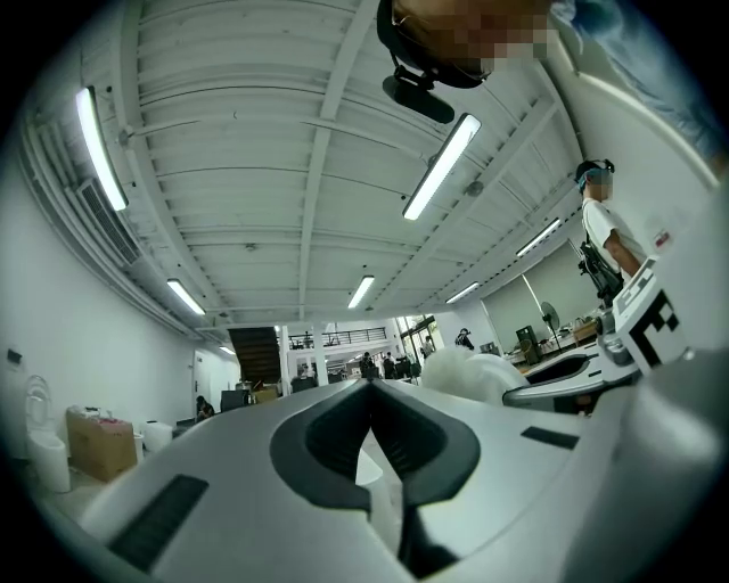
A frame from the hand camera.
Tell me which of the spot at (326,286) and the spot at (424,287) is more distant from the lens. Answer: The spot at (424,287)
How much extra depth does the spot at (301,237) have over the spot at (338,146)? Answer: Roughly 0.85 m
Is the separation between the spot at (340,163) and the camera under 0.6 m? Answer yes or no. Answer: No
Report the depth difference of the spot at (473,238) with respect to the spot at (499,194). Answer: Roughly 0.89 m
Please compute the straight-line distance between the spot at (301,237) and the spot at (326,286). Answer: Roughly 1.38 m
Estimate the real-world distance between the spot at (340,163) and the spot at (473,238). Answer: Roughly 2.65 m
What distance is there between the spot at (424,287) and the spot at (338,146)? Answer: Roughly 3.73 m
